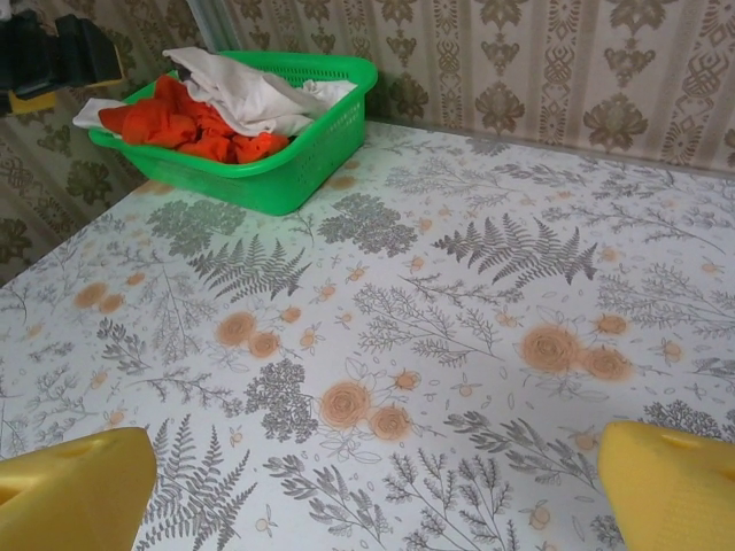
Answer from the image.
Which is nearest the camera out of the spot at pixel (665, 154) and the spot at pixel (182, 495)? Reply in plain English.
Going with the spot at pixel (182, 495).
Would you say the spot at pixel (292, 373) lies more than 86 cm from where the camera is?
No.
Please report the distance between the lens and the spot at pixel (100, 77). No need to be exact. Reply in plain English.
Close to 43 cm.
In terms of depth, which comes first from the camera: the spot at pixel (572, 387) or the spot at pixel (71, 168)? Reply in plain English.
It looks like the spot at pixel (572, 387) is nearer.
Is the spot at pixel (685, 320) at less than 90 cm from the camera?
Yes.
